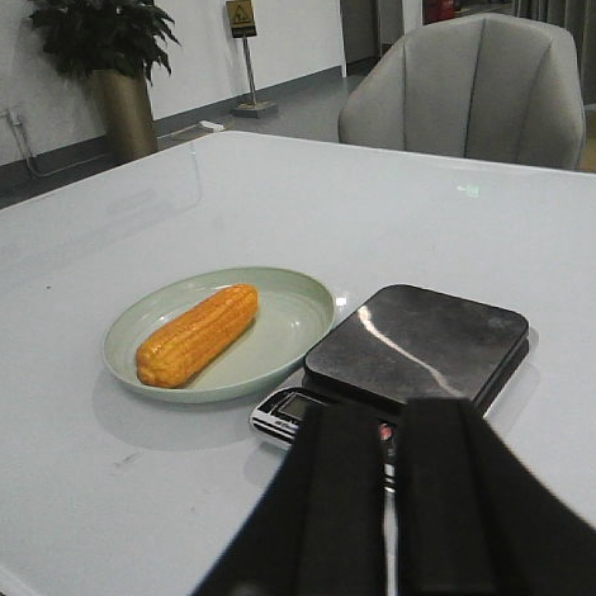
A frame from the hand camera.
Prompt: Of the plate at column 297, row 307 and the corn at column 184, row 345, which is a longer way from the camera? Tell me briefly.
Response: The plate is the farther one.

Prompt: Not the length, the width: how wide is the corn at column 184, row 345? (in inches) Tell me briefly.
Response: Something like 1.8 inches.

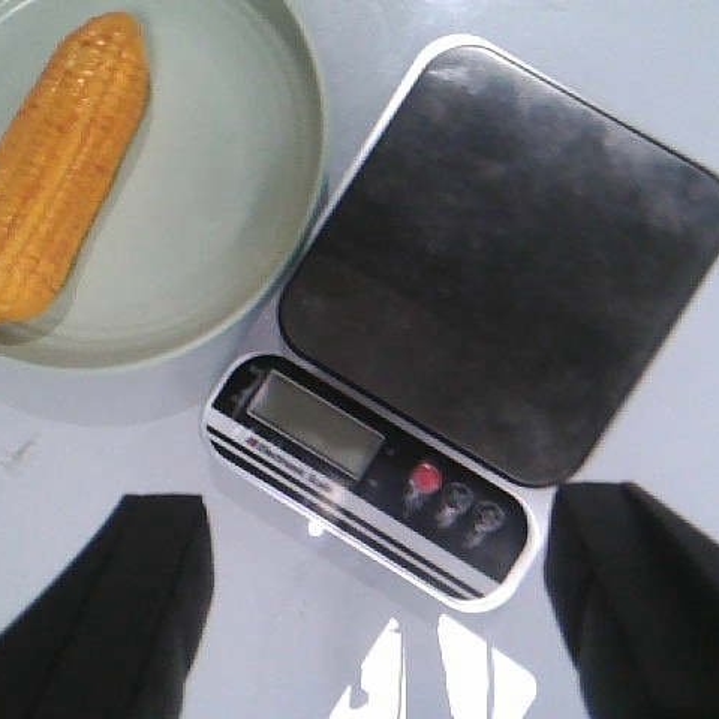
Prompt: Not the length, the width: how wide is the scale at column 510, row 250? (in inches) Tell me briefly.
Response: Something like 5.4 inches.

